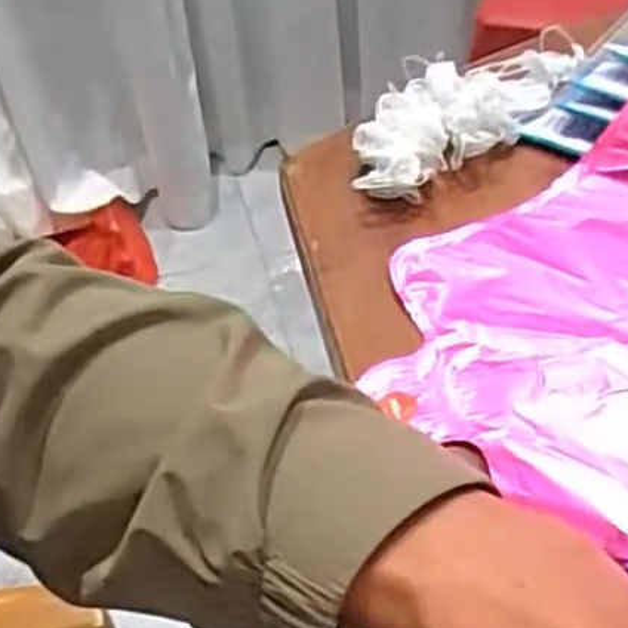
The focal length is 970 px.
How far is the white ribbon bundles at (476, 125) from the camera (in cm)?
46.6
